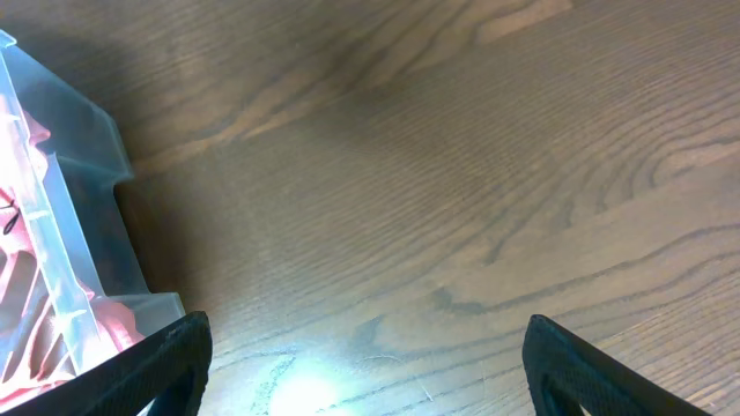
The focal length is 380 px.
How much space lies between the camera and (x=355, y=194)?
1.052 feet

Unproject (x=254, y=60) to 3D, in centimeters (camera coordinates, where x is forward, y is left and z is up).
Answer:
(32.9, 9.8, 12.8)

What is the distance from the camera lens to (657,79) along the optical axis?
0.346 meters

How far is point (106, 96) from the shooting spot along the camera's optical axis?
1.047 ft

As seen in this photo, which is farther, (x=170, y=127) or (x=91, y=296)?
(x=170, y=127)

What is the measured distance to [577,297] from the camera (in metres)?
0.321

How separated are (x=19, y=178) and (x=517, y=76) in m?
0.359

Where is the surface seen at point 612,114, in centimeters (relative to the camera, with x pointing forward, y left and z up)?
(34.0, -22.4, 8.3)

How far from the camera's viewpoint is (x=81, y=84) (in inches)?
12.56

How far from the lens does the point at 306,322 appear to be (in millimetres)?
308

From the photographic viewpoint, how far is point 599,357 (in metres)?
0.070

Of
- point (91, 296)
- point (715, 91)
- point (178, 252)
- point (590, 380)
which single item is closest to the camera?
point (590, 380)

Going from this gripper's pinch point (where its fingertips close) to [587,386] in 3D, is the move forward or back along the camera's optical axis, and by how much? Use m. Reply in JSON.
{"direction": "back", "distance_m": 0.027}

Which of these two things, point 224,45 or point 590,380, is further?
point 224,45

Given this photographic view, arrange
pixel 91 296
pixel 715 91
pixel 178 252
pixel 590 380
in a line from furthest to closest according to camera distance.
1. pixel 715 91
2. pixel 178 252
3. pixel 91 296
4. pixel 590 380

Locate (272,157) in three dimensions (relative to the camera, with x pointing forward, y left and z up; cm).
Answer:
(32.0, 8.1, 4.1)

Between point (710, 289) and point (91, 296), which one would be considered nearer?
point (91, 296)

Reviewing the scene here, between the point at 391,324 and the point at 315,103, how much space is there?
199 millimetres

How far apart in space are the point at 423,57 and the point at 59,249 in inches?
11.70

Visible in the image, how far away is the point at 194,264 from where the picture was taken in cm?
30.8

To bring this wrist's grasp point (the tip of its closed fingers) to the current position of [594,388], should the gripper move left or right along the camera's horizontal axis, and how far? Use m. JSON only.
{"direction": "right", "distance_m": 0.041}

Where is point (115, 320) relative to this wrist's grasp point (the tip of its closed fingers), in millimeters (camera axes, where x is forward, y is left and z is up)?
(93, 127, -23)

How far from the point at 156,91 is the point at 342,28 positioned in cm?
17.2

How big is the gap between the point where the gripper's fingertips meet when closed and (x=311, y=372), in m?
0.236

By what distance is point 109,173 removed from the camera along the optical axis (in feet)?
0.933

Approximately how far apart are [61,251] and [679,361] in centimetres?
45.1
